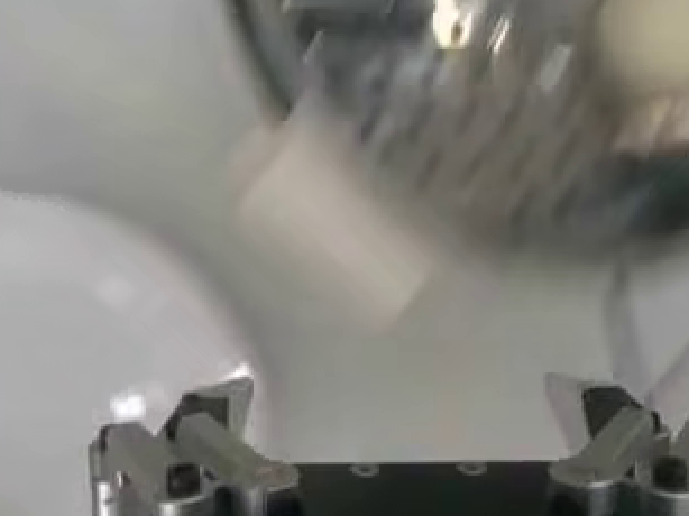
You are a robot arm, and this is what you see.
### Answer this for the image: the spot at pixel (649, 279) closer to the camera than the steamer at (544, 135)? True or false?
false

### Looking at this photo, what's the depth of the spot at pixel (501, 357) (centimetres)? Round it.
53 cm

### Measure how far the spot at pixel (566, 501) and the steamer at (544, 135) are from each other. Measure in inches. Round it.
9 in

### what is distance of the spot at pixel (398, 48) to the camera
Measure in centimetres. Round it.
33 cm

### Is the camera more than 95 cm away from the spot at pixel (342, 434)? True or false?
false

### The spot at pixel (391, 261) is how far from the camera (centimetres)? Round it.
29 cm

